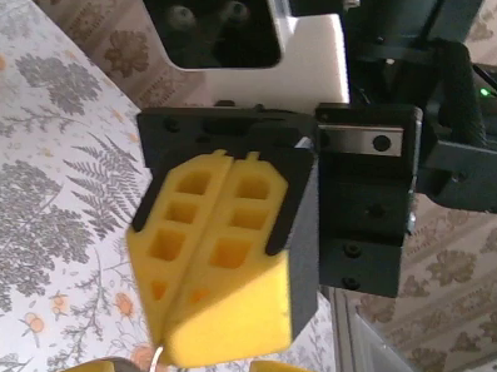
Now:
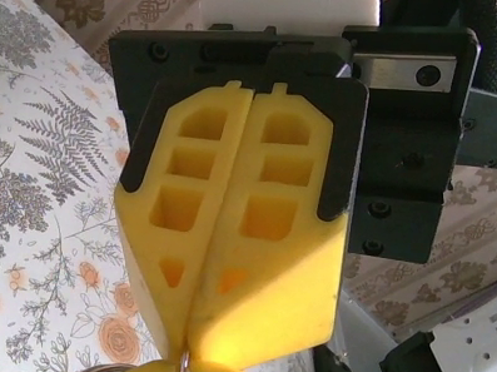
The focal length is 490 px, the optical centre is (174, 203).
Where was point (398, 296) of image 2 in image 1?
[435, 343]
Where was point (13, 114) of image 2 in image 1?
[62, 156]
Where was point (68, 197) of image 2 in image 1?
[108, 233]
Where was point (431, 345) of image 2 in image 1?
out of view
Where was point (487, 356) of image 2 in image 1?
out of view
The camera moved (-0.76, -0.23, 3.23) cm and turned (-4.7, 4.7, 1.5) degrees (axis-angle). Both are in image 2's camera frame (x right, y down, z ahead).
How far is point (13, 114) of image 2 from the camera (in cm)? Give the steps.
Match in image 1: (62, 156)
Lens distortion: small
Without the rotation = (62, 156) rotated by (4.7, -4.7, -1.5) degrees = (15, 117)
Parallax in y = 117 − 114 = 3 px, too small to triangulate
Estimated depth ≈ 42.7 cm
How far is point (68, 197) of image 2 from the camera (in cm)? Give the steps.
Match in image 1: (108, 233)
Lens distortion: small
Without the rotation = (108, 233) rotated by (4.7, -4.7, -1.5) degrees = (67, 195)
Parallax in y = 195 − 197 = -2 px, too small to triangulate
Estimated depth ≈ 41.8 cm
